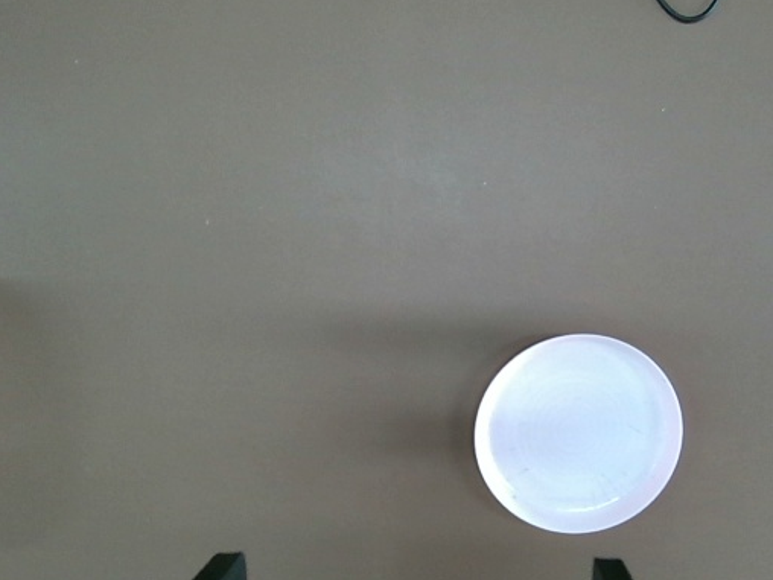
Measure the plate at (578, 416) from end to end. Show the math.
Real size ≈ 18.6 cm
Edge pixels: (475, 433), (682, 433)
Size in the image = 682 - 475 = 207 px
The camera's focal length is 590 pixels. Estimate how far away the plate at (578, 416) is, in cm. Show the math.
Depth = focal length · real size / size in the image = 590 · 18.6 / 207 = 53.0 cm
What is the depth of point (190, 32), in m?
0.477
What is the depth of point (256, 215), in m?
0.505
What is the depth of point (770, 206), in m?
0.504
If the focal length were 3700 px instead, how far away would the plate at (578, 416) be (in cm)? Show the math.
Depth = focal length · real size / size in the image = 3700 · 18.6 / 207 = 332.5 cm
